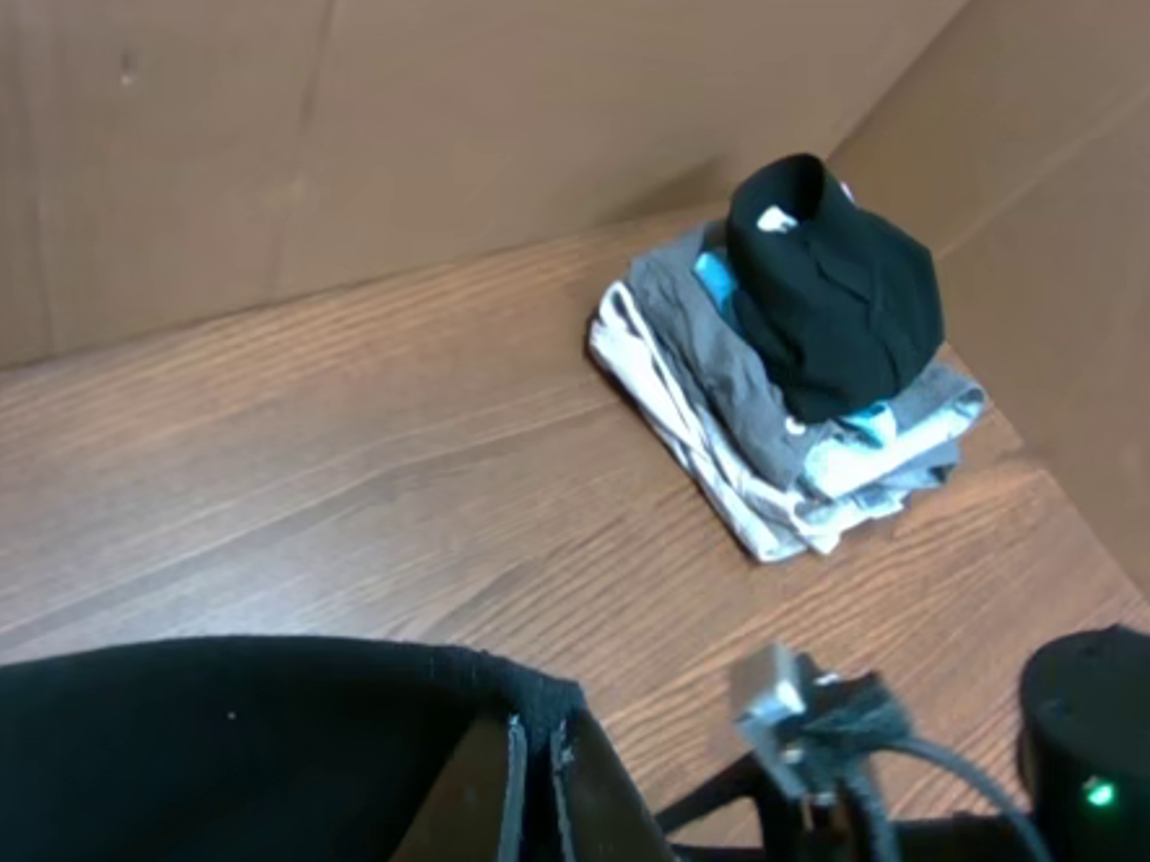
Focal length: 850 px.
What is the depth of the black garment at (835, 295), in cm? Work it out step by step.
True span: about 22.0 cm
Edge pixels: (757, 171), (897, 393)
Span in the image = sqrt((897 - 757)^2 + (393 - 171)^2) = 262 px
Distance = focal length * true span / span in the image = 850 * 22.0 / 262 = 71.4 cm
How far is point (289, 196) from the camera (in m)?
0.52
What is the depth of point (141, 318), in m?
0.56
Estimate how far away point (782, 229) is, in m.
0.70
